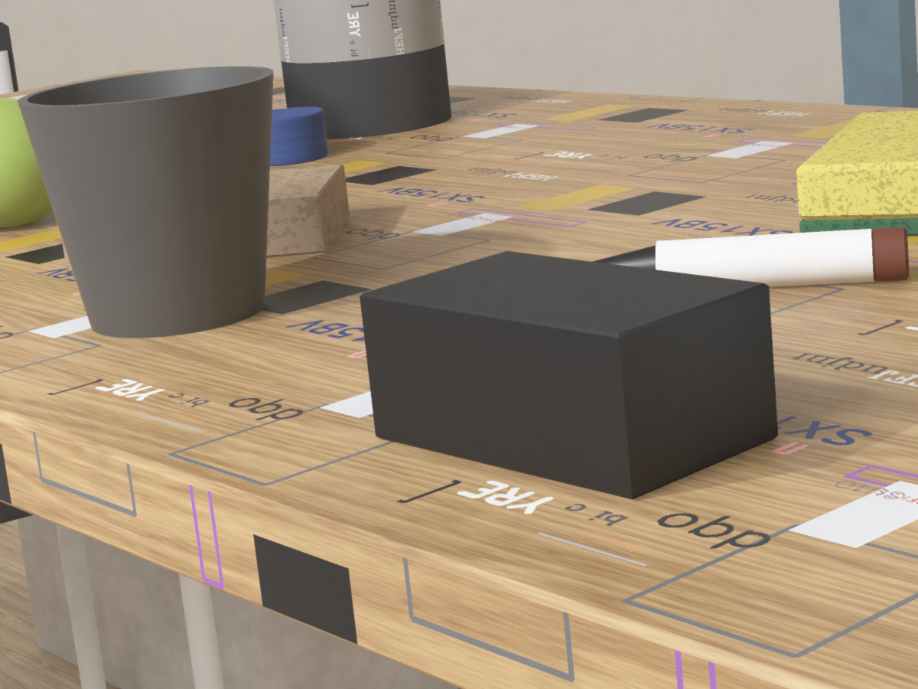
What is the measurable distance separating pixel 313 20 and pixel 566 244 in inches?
13.66

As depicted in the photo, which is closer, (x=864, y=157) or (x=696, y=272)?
(x=696, y=272)

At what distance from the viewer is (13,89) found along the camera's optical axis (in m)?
2.152

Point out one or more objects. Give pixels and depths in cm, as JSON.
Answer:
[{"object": "marker", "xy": [782, 257], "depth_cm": 61.5}, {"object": "box", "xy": [573, 369], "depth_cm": 44.7}]

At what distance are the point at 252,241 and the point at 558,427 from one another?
0.219 metres

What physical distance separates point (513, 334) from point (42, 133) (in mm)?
231

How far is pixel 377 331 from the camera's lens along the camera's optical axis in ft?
1.632

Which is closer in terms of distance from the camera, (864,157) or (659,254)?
(659,254)

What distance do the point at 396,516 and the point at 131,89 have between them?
0.287 metres

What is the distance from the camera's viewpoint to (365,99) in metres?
1.024

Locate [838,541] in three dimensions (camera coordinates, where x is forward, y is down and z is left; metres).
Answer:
(0.407, 0.040, -0.078)

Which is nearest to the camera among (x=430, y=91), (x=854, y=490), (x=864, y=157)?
(x=854, y=490)

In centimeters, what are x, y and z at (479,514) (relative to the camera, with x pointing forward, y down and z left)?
(44.5, 3.8, -0.5)

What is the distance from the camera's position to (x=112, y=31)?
11.694 feet

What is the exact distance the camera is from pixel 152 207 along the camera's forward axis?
62.4 cm

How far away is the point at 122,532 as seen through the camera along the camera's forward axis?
0.528m

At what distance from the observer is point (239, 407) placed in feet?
1.806

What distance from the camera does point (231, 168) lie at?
631mm
